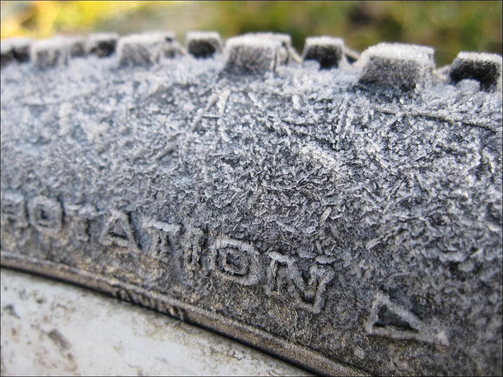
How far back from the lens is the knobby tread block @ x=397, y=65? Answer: around 7.4 cm
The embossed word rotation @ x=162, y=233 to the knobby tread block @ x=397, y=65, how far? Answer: around 3.8 cm
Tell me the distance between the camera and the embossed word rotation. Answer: around 7.8 cm
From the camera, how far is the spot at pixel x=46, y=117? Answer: around 8.8 cm
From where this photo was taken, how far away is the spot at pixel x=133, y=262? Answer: around 8.1 cm
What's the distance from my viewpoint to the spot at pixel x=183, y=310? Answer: around 8.1 cm
